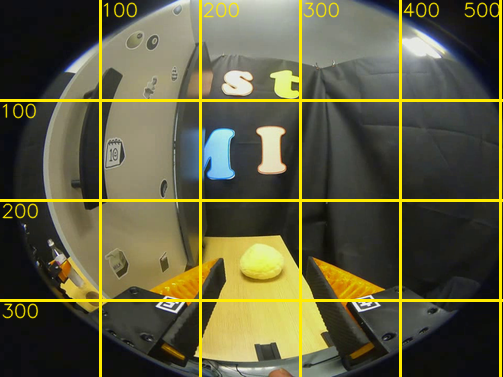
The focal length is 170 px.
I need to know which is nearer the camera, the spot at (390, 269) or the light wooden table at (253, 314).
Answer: light wooden table at (253, 314)
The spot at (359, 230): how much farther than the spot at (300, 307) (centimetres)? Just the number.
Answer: 41.6
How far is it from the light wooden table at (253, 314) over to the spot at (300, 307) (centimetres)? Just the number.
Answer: 14.0
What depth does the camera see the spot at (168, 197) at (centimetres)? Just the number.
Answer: 35.9
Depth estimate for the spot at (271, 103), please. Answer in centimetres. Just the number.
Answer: 91.7
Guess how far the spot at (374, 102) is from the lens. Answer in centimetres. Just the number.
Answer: 63.3
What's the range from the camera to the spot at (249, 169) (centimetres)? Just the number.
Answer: 90.4
